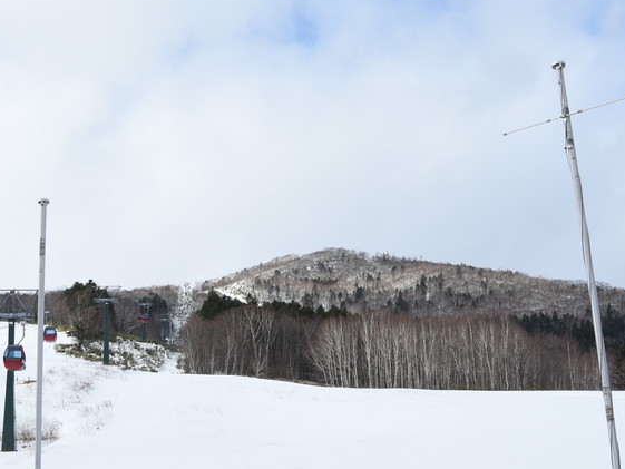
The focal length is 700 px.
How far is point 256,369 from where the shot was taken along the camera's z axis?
75.6 metres

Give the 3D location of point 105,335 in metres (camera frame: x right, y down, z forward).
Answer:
(-17.53, 8.67, 57.03)

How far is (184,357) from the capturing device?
7704cm

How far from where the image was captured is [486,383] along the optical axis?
7341 cm

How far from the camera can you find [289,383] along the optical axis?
164 ft

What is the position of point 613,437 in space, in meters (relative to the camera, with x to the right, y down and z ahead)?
(4.71, 3.28, 11.81)

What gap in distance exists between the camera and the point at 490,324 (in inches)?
3201

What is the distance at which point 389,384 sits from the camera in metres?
70.7

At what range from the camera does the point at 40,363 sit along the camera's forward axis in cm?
1365

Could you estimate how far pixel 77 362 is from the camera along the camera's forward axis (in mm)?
51479

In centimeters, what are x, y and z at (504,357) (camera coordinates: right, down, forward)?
(1894, 1270, 7389)

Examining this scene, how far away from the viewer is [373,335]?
246 feet
